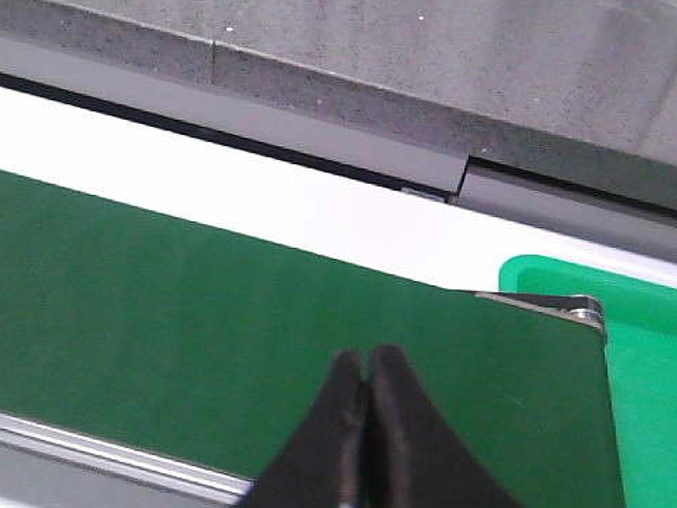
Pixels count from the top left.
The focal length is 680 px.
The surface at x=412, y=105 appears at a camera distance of 532mm.
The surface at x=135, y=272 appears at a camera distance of 373mm.
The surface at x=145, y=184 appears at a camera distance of 538mm.
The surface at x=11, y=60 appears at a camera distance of 589mm.
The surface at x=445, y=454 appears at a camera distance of 79mm.
